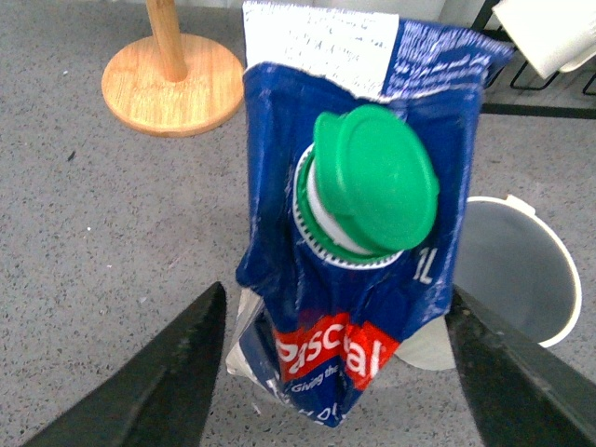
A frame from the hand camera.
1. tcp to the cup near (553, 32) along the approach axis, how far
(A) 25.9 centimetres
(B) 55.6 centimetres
A
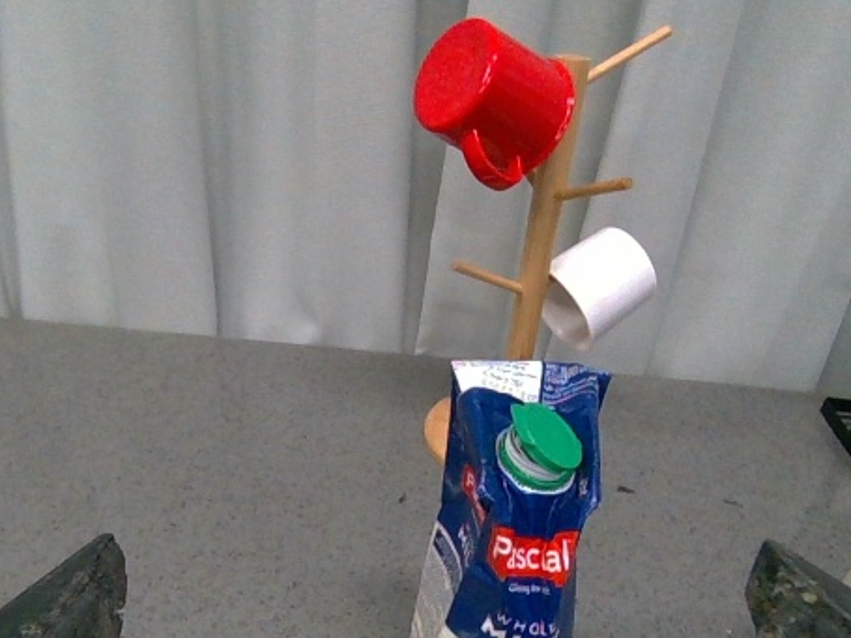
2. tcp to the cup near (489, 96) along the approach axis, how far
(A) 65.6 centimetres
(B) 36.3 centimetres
B
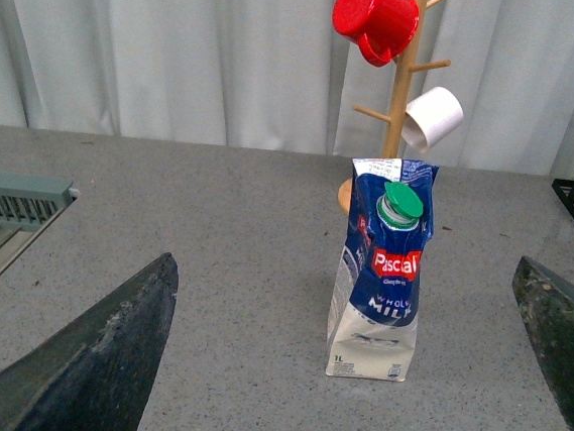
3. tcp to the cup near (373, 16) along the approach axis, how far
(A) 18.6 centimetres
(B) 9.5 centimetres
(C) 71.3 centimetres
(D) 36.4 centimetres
D
